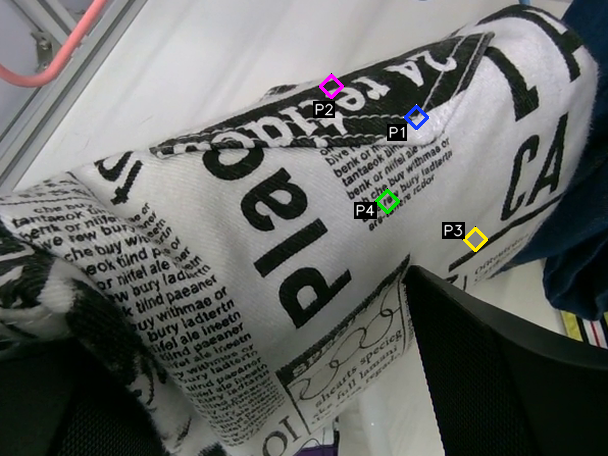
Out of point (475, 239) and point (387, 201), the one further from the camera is point (475, 239).
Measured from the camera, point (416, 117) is 13 cm away.
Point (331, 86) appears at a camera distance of 13 cm.
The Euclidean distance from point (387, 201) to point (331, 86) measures 4 cm.
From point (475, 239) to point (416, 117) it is 6 cm.
